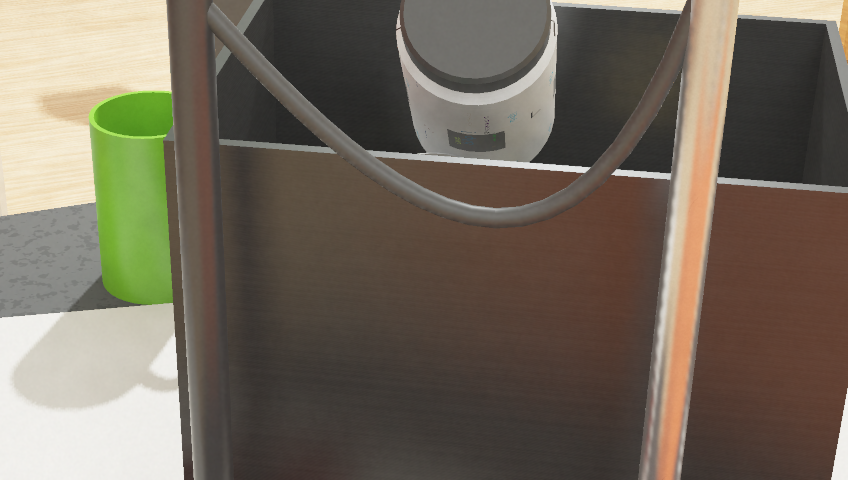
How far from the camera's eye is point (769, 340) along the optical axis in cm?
69.2

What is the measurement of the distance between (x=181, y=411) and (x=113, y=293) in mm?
263

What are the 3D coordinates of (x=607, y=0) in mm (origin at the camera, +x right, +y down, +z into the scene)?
(442, -577, 3867)

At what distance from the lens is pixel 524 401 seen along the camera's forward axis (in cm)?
72.3

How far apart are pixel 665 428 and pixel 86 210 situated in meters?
0.56

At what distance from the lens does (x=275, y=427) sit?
0.75 meters

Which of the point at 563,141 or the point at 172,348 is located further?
the point at 172,348

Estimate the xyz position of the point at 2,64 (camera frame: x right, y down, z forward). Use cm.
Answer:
(-90.3, -37.6, 343.9)

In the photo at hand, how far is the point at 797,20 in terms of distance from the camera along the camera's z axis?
82.6 cm

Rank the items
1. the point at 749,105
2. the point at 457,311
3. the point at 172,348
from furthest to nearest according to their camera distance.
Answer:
the point at 172,348, the point at 749,105, the point at 457,311

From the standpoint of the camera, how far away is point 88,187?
294.3cm

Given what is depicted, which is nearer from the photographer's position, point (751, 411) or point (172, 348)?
point (751, 411)

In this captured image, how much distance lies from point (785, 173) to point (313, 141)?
0.26m

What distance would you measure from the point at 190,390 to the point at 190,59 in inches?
6.12

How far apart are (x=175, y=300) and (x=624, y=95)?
0.908ft

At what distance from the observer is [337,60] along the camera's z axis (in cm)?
86.7

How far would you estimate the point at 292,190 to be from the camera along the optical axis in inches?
27.04

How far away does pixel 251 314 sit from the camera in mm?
720

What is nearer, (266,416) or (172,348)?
(266,416)

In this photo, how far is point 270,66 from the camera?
24.32 inches

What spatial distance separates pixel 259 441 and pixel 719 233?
238 millimetres

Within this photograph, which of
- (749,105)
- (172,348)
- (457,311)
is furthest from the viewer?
(172,348)

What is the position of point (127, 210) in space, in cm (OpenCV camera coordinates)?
(-17.7, -1.8, 96.0)
